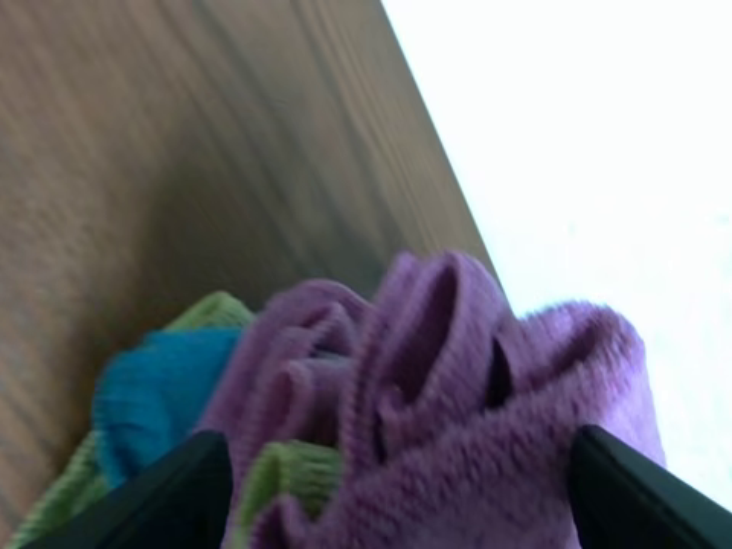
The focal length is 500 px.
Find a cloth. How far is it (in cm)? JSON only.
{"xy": [154, 386], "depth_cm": 14.3}
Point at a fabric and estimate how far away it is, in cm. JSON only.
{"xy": [473, 388], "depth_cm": 9.5}
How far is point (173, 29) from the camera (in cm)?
20.7
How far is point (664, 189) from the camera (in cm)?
32.2
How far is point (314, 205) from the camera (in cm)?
25.5
